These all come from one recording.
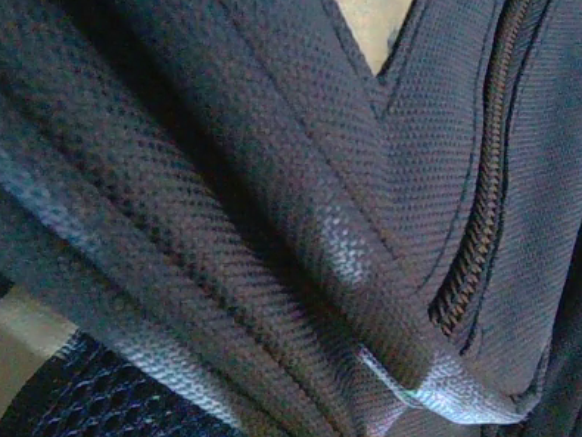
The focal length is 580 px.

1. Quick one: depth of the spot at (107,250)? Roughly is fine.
7 cm
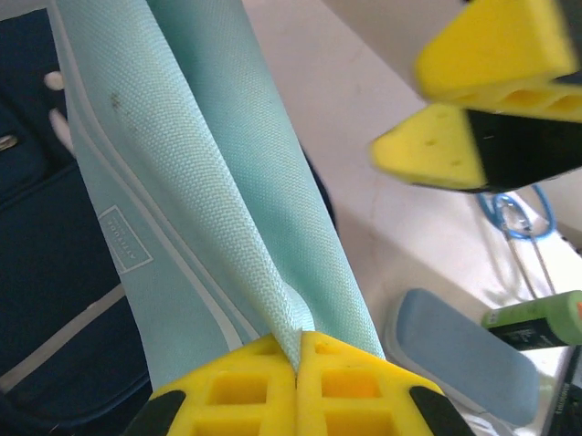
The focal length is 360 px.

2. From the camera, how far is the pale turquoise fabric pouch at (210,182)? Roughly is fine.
8 cm
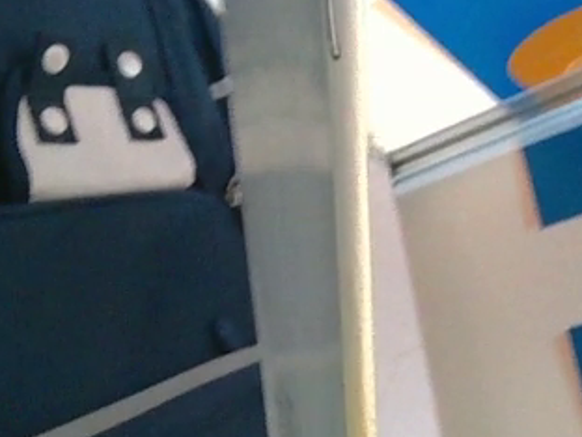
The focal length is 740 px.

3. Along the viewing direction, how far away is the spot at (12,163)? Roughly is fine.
35 cm
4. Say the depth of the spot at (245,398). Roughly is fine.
38 cm
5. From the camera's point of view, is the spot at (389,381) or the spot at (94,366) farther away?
the spot at (389,381)
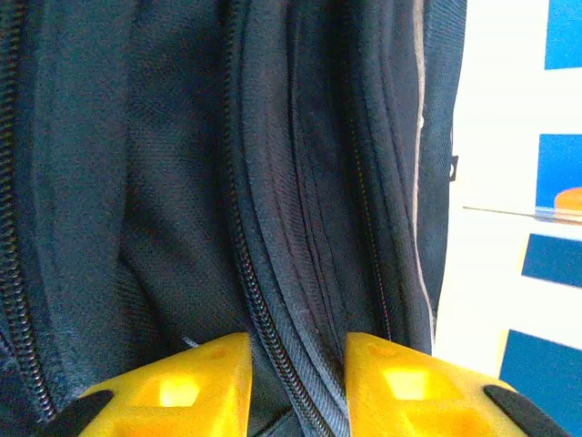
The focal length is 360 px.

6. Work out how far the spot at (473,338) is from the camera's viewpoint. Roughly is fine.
71 cm
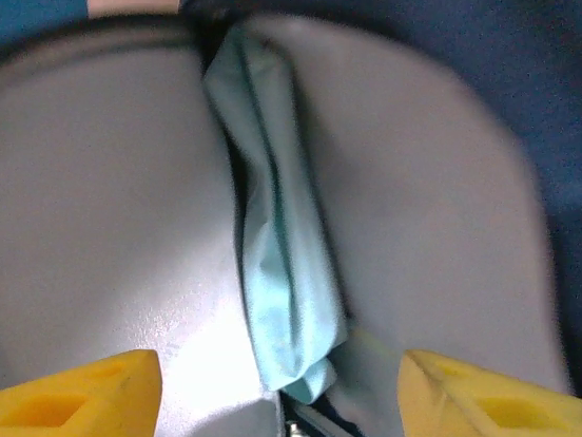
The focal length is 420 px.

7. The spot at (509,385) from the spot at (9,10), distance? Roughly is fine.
42 cm
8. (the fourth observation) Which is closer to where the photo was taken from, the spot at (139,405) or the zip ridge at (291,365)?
the spot at (139,405)
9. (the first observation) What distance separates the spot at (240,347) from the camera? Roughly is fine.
8 cm
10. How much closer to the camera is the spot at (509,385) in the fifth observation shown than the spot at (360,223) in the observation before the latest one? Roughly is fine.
3 cm
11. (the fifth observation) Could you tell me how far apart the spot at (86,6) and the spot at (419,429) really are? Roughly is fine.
41 cm
